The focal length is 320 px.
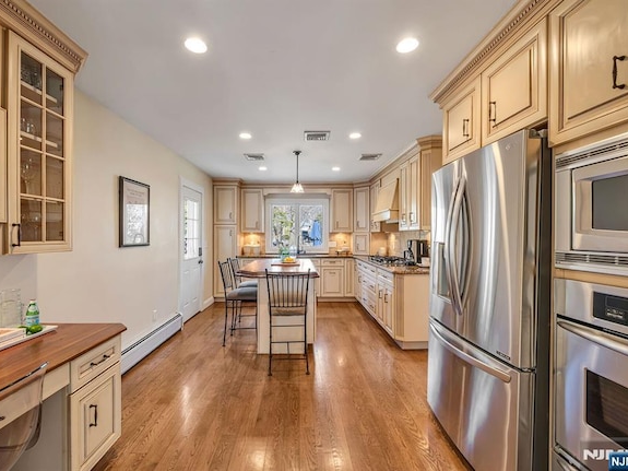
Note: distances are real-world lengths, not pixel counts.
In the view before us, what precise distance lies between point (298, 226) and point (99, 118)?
4785 millimetres

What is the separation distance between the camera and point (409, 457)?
208 centimetres

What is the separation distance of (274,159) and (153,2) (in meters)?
3.34

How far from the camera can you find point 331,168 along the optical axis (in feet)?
18.7

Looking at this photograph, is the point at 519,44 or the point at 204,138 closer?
the point at 519,44

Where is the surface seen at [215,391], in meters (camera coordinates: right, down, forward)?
(-0.90, 1.42, 2.85)

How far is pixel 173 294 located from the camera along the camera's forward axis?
4.51 meters

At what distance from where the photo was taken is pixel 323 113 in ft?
10.2

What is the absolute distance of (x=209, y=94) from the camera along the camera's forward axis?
2.66 m

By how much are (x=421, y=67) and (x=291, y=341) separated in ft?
9.76

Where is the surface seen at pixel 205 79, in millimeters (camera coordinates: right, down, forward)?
(-828, -1189, 2395)

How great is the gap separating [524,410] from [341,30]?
2215 mm

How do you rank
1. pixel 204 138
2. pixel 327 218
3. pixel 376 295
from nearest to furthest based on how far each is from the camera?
pixel 204 138 < pixel 376 295 < pixel 327 218

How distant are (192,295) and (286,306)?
8.31 feet

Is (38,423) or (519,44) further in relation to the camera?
(519,44)

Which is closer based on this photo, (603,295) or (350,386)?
(603,295)

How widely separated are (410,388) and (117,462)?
2373 millimetres

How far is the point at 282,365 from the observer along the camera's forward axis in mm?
3487

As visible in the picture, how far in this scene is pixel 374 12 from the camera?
172cm

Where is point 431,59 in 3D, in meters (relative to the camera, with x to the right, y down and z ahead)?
(0.80, -1.19, 2.20)

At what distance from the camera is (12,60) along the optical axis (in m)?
1.53

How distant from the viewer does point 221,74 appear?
7.67 ft

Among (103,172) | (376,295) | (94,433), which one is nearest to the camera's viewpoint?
(94,433)
